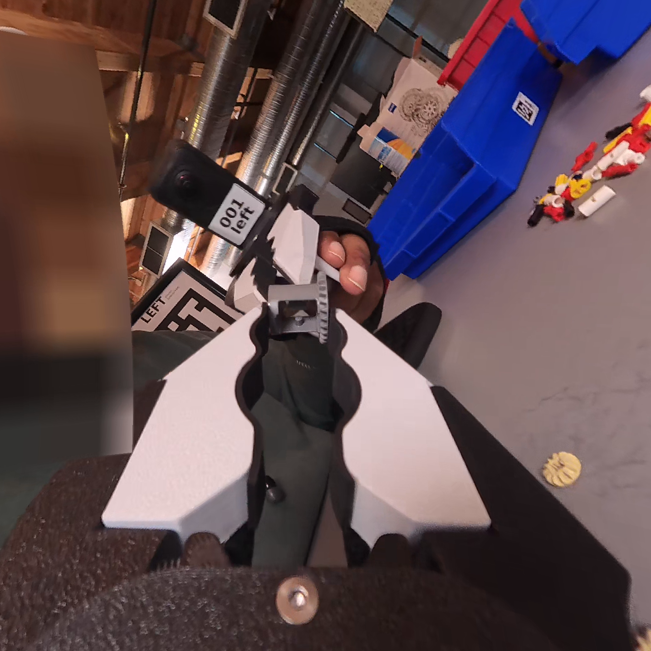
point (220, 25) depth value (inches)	116
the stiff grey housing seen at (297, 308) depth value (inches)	5
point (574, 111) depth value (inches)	15
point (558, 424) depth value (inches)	6
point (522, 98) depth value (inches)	18
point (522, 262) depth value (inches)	11
